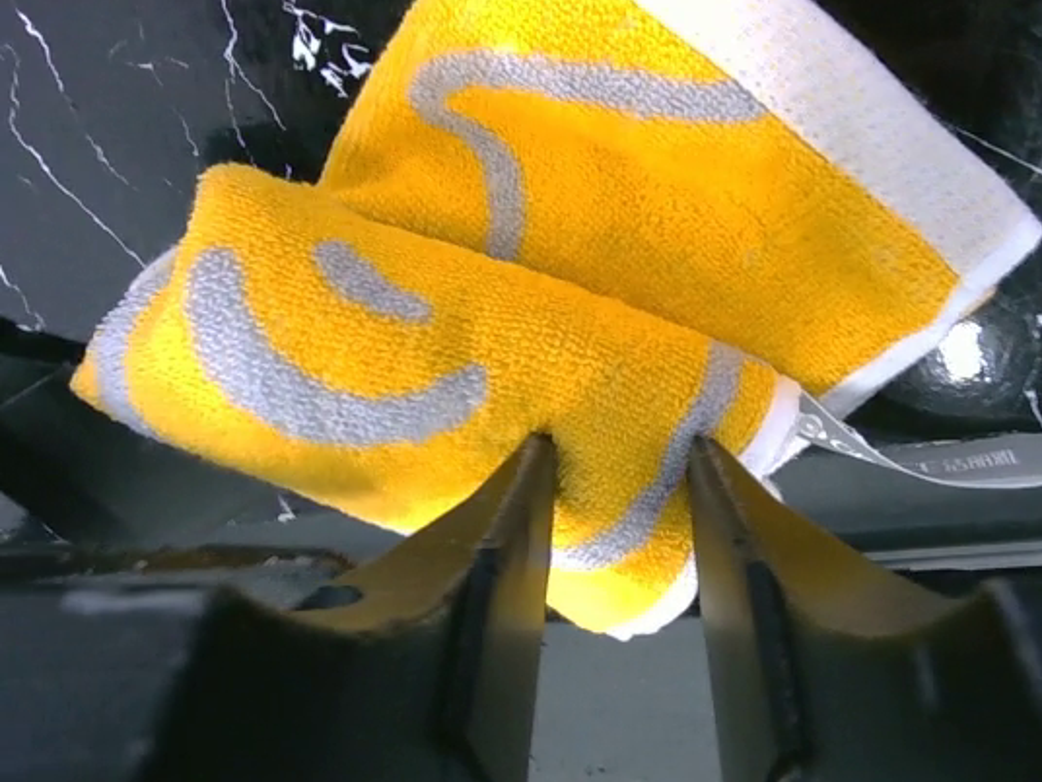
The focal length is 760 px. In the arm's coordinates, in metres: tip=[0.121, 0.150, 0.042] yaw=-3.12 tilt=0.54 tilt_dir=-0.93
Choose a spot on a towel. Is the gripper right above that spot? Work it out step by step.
Towel: pixel (628, 203)
Where the gripper would land: (620, 457)
Error right in the image ≈ -0.005 m
Error up in the image ≈ 0.045 m
Image right, in the arm's axes = (cos(yaw), sin(yaw)) = (cos(-3.12), sin(-3.12)) = (-1.000, -0.022)
Image up, in the arm's axes = (-sin(yaw), cos(yaw)) = (0.022, -1.000)
Move = error right × image right + error up × image up = -0.005 × (-1.000, -0.022) + 0.045 × (0.022, -1.000) = (0.006, -0.045) m
Target = tip + move = (0.121, 0.150) + (0.006, -0.045) = (0.127, 0.105) m
Distance to move = √(0.006² + (-0.045)²) = 0.045 m
Lined up (within 0.02 m)? 0.045 ≥ 0.02, so no
